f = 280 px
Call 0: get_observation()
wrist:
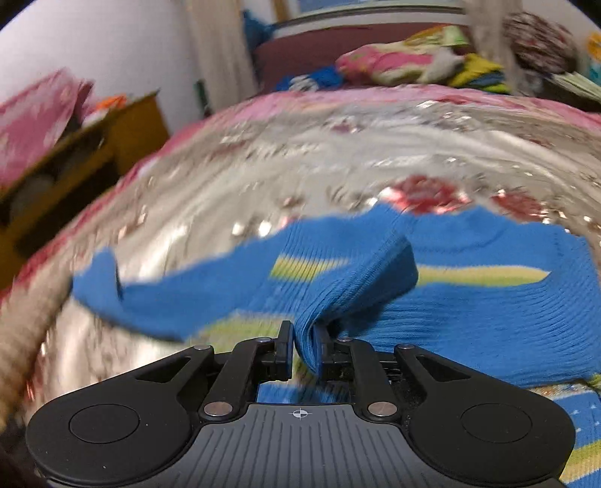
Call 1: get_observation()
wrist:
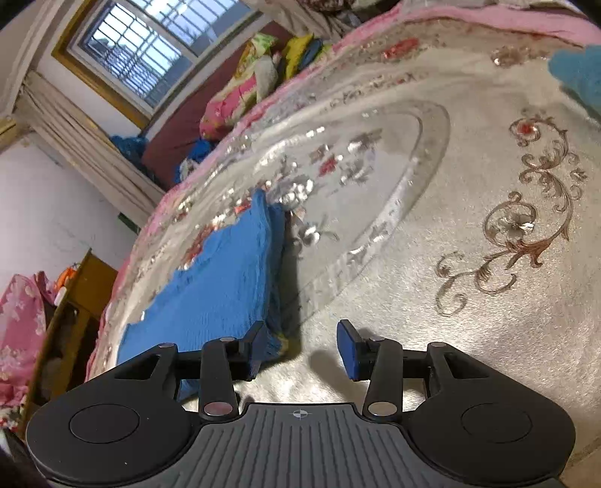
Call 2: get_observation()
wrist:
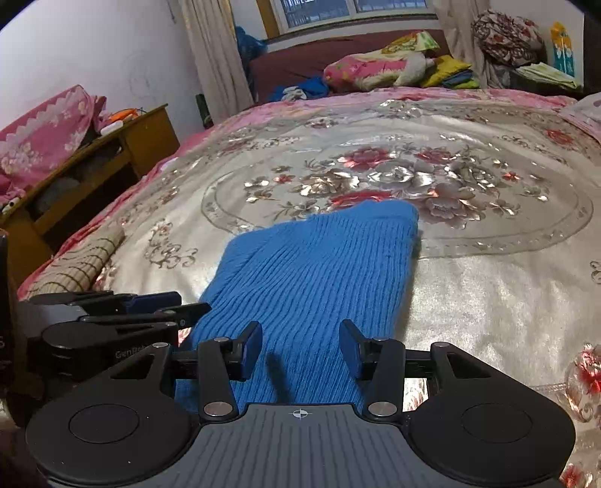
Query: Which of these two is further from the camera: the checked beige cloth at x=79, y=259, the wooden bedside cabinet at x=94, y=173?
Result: The wooden bedside cabinet.
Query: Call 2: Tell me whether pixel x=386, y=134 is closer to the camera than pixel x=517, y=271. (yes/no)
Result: No.
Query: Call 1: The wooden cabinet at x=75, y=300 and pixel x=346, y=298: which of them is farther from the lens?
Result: The wooden cabinet at x=75, y=300.
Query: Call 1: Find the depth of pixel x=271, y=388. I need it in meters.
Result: 0.188m.
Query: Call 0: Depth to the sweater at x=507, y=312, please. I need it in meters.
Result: 0.169m.
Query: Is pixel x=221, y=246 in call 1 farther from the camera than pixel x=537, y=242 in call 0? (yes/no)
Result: Yes.
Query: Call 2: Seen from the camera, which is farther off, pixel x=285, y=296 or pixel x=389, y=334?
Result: Pixel x=285, y=296.
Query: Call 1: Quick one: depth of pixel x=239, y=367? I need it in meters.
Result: 0.084m.
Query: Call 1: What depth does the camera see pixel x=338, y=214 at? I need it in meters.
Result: 0.258m.
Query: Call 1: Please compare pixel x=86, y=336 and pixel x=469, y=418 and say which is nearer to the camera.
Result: Pixel x=469, y=418.
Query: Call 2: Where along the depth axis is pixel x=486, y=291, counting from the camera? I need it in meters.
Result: 0.216m.
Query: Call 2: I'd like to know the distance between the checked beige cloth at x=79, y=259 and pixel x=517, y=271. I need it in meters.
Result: 0.693m.
